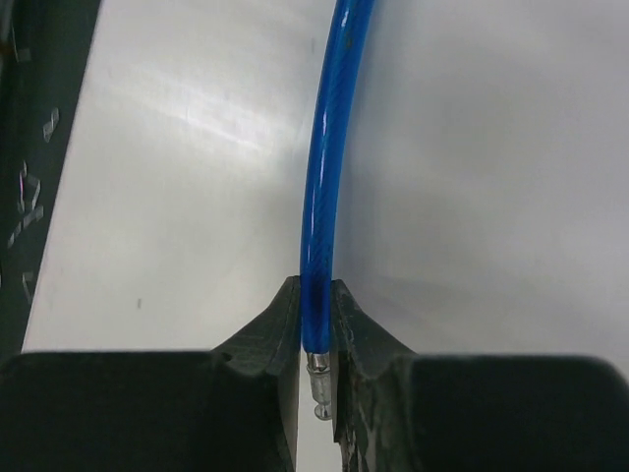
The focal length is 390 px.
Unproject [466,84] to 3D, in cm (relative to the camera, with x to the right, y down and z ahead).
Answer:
(5.3, -5.6, 13.7)

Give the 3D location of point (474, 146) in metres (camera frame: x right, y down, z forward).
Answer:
(0.059, -0.035, 0.144)

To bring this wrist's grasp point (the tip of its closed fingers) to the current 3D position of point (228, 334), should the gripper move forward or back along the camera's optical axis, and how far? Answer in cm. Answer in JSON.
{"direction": "forward", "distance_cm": 2.2}

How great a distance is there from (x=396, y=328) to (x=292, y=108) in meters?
0.101

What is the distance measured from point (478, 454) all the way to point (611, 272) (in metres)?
0.167

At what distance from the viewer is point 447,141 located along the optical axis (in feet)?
0.471

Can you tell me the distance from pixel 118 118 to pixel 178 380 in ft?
0.465

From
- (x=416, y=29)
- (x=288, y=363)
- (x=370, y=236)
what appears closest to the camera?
(x=288, y=363)

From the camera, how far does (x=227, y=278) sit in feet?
0.535

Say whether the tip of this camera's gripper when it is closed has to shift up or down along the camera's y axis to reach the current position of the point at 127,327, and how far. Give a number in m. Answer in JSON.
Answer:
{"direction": "down", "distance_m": 0.021}

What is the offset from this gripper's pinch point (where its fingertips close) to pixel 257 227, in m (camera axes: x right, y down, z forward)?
(-0.024, -0.024, 0.007)

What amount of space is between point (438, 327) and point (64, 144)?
17.2 centimetres

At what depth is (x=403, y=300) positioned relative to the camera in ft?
0.535

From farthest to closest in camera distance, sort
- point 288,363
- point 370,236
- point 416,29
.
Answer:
point 370,236 > point 416,29 > point 288,363

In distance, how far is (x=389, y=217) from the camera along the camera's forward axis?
0.153 meters

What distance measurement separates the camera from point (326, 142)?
0.401 ft

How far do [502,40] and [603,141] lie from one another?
0.177 feet

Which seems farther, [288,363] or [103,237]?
[103,237]

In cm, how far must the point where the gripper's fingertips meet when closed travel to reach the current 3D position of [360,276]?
2.2

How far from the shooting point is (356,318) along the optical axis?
0.332 feet

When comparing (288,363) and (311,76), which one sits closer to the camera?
(288,363)

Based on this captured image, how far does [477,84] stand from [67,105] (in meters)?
0.156

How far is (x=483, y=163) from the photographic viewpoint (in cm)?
14.5

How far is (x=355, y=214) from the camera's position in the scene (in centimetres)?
15.3

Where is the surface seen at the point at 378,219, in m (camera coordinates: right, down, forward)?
(0.024, -0.008, 0.153)

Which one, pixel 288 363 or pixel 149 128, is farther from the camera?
pixel 149 128

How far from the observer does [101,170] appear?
151 mm
